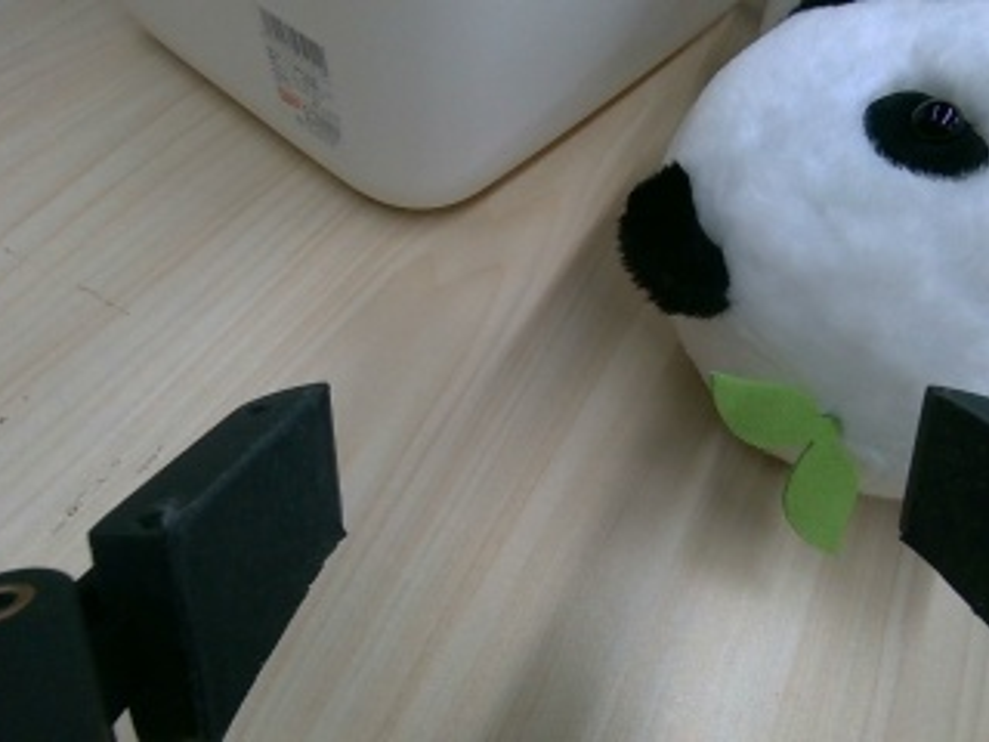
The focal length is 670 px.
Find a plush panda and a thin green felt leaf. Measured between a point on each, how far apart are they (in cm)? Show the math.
Plush panda: pixel (919, 217), depth ≈ 13.4 cm
Thin green felt leaf: pixel (820, 499), depth ≈ 16.3 cm
Gap across the image ≈ 6.3 cm
Depth gap = 16.3 - 13.4 = 2.9 cm
Straight-line distance = sqrt(gap across the image^2 + depth gap^2) = sqrt(6.3^2 + 2.9^2) = 6.9 cm
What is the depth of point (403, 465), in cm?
18.8
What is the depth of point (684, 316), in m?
0.161
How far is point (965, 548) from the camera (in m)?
0.087
